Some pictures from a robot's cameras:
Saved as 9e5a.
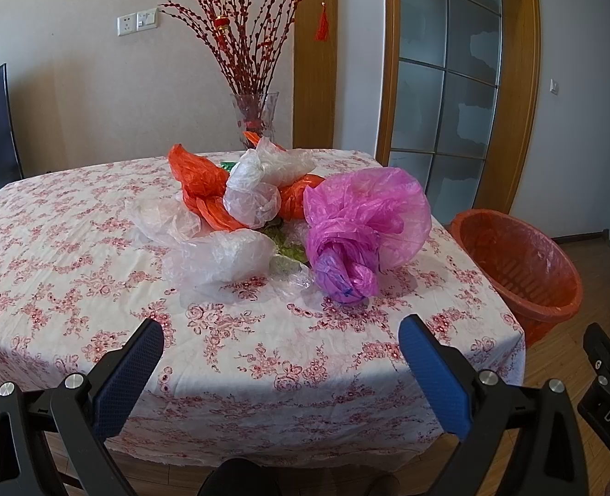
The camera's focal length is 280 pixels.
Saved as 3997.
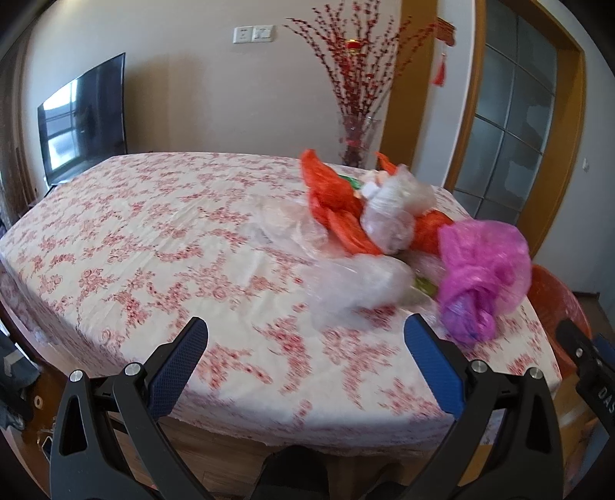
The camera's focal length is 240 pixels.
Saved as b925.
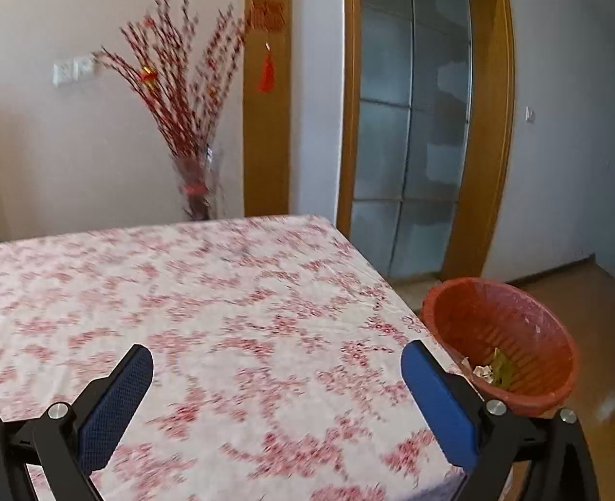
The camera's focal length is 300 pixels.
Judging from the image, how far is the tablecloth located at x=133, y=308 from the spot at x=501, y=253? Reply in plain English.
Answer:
About 202.1 cm apart.
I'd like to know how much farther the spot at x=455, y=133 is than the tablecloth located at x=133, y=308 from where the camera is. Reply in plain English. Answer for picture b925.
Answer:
120.4 cm more distance.
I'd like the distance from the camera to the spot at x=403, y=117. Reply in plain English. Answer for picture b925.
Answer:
It's 141.0 cm away.
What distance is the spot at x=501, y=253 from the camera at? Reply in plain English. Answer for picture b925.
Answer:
That's 168.2 cm.
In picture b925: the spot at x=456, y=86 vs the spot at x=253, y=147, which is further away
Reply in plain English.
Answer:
The spot at x=456, y=86 is deeper.
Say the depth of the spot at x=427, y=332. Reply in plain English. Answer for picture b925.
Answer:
Approximately 34.4 cm.
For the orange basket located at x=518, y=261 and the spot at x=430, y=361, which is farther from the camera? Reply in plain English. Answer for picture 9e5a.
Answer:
That's the orange basket located at x=518, y=261.
